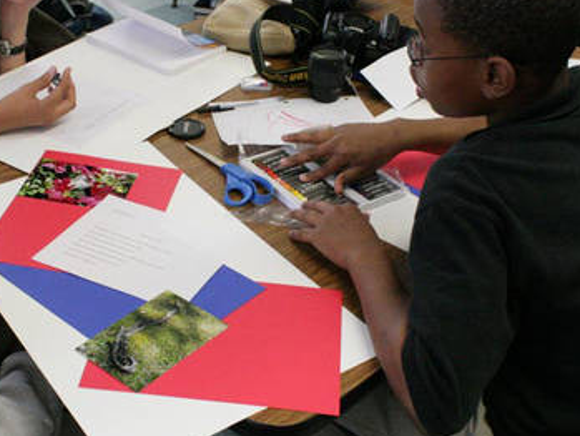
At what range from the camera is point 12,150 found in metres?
1.21

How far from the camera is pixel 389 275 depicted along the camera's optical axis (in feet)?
3.17

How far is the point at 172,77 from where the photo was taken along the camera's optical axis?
1.47 meters

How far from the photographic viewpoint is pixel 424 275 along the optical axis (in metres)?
0.84

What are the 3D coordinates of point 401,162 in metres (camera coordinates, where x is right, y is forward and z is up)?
(0.20, 1.29, 0.10)

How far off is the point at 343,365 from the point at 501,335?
19 cm

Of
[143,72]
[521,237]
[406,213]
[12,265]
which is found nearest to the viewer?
[521,237]

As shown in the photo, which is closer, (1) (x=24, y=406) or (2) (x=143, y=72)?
(1) (x=24, y=406)

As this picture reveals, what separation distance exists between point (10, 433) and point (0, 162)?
527 millimetres

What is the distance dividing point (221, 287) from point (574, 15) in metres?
0.56

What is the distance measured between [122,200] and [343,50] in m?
0.66

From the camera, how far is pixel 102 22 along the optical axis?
7.38 feet

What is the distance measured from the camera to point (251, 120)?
4.37 feet

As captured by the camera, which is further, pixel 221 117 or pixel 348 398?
pixel 221 117

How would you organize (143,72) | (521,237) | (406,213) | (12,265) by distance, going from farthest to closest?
(143,72) > (406,213) > (12,265) > (521,237)

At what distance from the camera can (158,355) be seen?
34.0 inches

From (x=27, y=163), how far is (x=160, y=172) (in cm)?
23

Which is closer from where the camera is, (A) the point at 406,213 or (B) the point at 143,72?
(A) the point at 406,213

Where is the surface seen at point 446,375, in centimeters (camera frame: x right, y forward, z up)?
(17, 82, -18)

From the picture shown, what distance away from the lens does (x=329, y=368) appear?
873mm

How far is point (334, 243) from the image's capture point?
1.02 meters

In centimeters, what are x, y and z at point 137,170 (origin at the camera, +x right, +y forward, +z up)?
(-26, 118, 8)

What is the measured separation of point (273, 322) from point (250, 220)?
0.22 m
